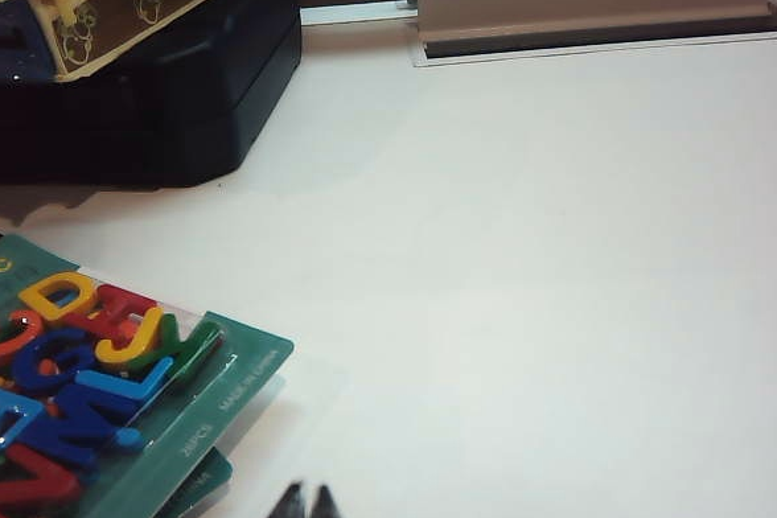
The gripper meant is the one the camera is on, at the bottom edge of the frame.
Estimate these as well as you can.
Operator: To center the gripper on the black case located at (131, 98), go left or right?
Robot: left
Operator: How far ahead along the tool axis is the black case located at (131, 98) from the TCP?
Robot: roughly 0.312 meters
